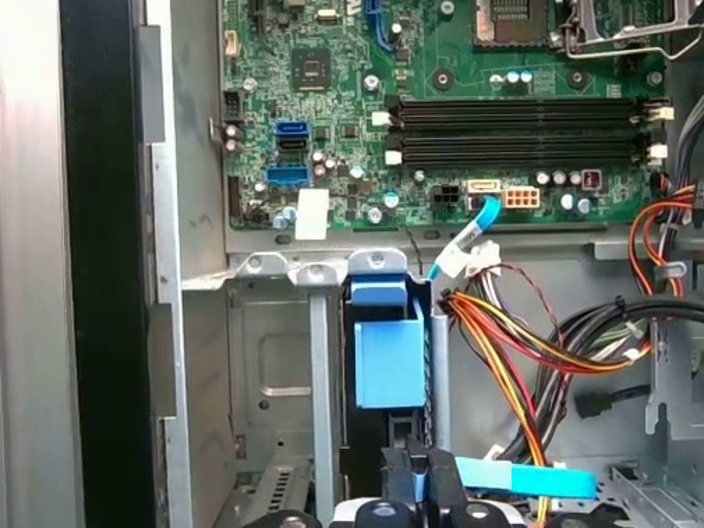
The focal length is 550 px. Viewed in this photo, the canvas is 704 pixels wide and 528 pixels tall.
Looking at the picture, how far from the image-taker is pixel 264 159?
302 mm

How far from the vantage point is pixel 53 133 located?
32.4 cm

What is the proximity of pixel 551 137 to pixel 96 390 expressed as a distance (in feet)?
0.819

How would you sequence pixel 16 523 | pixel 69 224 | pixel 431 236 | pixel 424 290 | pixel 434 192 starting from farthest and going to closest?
pixel 16 523 → pixel 431 236 → pixel 434 192 → pixel 424 290 → pixel 69 224

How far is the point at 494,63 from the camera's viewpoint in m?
0.299

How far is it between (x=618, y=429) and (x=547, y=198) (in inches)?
5.74

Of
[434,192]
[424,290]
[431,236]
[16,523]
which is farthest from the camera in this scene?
[16,523]

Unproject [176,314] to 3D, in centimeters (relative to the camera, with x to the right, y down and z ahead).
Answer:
(-4.9, 1.4, 15.6)

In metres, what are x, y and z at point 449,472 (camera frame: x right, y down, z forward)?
(0.025, 0.053, 0.138)

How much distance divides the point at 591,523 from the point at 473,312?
0.153 metres

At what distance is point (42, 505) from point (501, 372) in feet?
0.921

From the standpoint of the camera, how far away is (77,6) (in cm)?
14.6

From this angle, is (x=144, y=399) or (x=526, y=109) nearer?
(x=144, y=399)

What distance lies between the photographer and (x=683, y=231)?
291 millimetres

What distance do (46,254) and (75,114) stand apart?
21.0cm

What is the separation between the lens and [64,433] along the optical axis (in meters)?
0.330

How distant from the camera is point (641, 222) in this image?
0.301m

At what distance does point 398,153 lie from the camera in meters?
0.279

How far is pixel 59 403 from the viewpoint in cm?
33.0

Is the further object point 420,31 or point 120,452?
point 420,31

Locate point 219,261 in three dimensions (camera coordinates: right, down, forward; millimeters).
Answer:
(-70, -2, 295)

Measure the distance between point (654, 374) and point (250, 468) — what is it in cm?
22.4

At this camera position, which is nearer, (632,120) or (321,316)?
(321,316)
